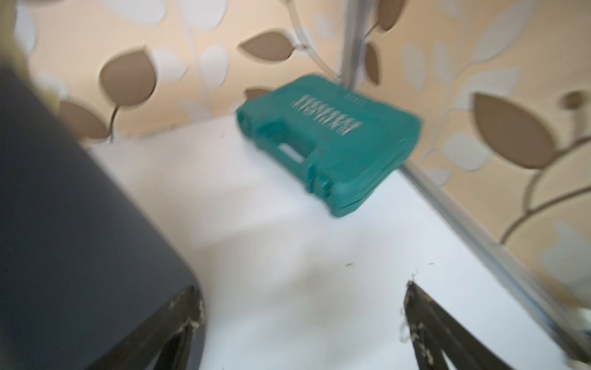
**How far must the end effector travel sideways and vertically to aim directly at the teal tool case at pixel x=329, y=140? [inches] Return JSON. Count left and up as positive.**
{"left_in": -1.3, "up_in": 0.6}

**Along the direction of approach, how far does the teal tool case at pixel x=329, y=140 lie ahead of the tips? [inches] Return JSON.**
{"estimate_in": 7.3}

